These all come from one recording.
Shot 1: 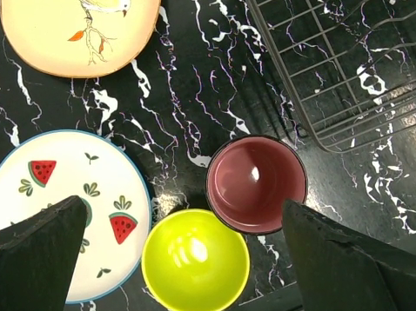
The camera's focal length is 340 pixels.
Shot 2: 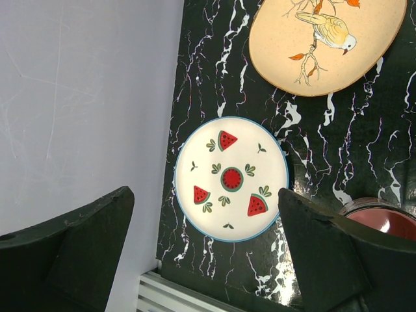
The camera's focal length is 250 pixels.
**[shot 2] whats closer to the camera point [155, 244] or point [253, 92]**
point [253, 92]

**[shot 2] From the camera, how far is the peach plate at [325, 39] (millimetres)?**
367

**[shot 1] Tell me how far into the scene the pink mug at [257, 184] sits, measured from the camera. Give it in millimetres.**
308

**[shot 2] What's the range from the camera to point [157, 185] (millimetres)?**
518

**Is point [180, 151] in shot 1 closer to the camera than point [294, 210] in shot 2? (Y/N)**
N

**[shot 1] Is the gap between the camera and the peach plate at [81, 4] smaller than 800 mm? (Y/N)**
Y

